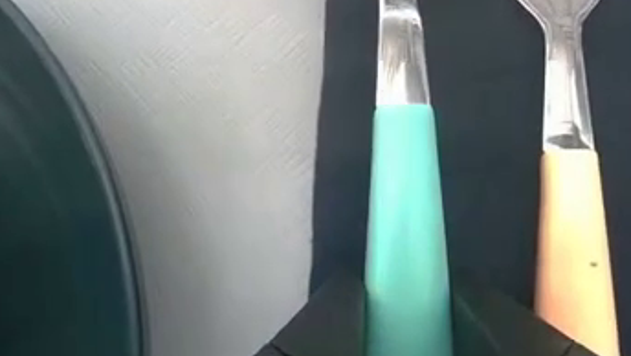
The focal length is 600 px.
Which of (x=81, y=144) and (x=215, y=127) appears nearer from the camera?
(x=81, y=144)

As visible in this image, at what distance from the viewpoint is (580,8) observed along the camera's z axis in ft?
0.382

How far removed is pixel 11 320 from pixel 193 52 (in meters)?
0.070

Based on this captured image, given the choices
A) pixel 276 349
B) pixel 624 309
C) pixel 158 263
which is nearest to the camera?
pixel 276 349

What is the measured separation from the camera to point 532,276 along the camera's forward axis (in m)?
0.111

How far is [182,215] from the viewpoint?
13.3cm

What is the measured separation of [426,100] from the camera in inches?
4.50

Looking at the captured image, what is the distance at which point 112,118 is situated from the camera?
0.457 ft

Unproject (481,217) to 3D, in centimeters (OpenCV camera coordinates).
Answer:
(3.2, 0.8, 11.3)

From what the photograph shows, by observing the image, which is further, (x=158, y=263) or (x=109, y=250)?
(x=158, y=263)

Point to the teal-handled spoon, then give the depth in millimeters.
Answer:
(398, 74), 115 millimeters

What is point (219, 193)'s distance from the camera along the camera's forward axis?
132 millimetres

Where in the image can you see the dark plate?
(28, 222)

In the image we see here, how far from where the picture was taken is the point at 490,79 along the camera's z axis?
0.383ft

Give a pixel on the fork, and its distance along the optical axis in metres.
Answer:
(565, 131), 0.112 metres

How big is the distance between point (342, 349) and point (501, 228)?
5.3 cm

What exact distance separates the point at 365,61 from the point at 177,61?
46 millimetres

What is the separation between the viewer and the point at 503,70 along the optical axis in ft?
0.383

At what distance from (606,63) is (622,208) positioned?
29mm

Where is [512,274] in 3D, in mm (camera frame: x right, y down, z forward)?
(38, 18, 111)
